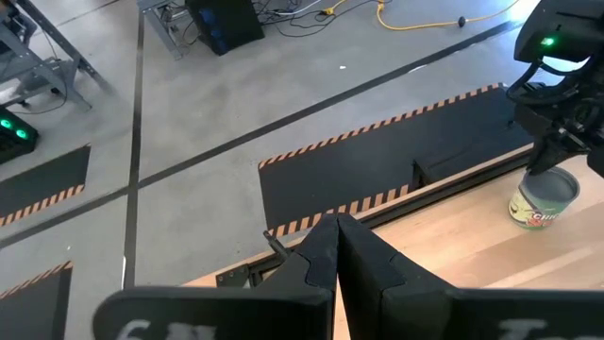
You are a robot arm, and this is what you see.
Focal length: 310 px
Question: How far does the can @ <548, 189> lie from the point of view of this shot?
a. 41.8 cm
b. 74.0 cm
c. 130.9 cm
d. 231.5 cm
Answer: a.

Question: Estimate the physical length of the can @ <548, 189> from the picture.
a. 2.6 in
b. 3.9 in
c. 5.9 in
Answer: b.

